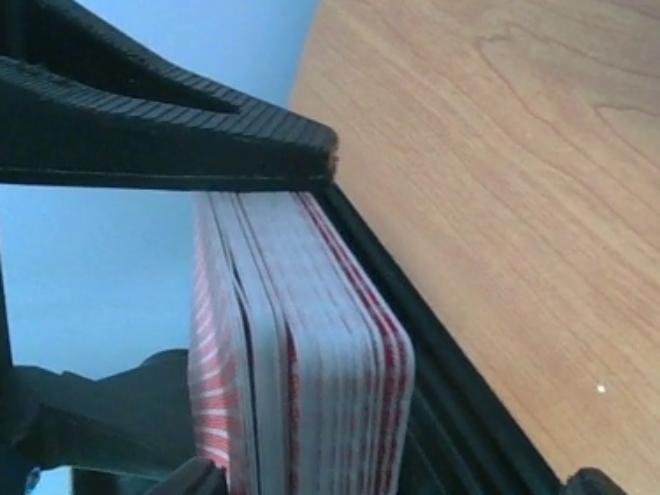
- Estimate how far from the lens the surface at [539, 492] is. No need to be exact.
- about 27 cm
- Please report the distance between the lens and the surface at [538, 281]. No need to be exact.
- about 27 cm
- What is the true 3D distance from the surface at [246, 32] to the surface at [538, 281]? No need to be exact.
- about 34 cm
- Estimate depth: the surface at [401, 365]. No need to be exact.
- about 7 cm
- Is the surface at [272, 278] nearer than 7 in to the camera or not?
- yep
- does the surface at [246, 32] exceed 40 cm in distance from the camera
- yep
